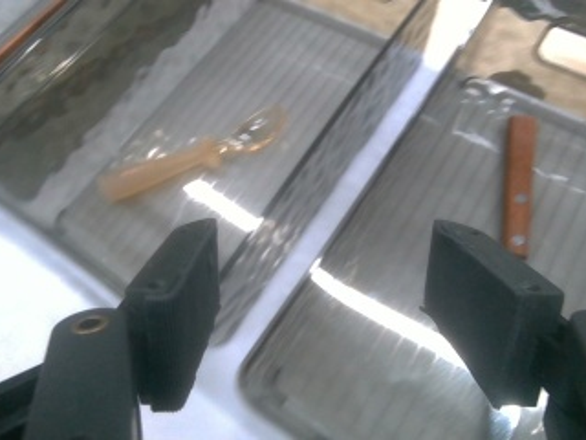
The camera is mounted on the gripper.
Query: How far are the wood-handled utensil seen at (519, 184) and the spot at (418, 26) from each other? Answer in a sentence.
Result: A string stretched from the wood-handled utensil seen at (519, 184) to the spot at (418, 26) would measure 0.113 meters.
Query: The spot at (451, 329) is how far from the camera? Answer in a sentence.
Result: The spot at (451, 329) appears at a camera distance of 0.087 meters.
Query: Is the spot at (227, 28) at a shallower depth than the wood-handled utensil seen at (519, 184)?
Result: No.
Query: Determine the distance from the spot at (348, 288) to the spot at (227, 28). Answer in a sentence.
Result: From the spot at (348, 288) to the spot at (227, 28) it is 0.235 meters.
Query: The spot at (61, 87) — depth? Answer in a sentence.
Result: Measured from the camera, the spot at (61, 87) is 0.244 meters away.
Query: How far is the spot at (515, 244) from where the picture was taken? Answer in a sentence.
Result: From the lens, the spot at (515, 244) is about 0.226 meters away.
Query: Say the depth of the spot at (418, 26). Answer in a sentence.
Result: Looking through the camera, the spot at (418, 26) is about 0.241 meters away.
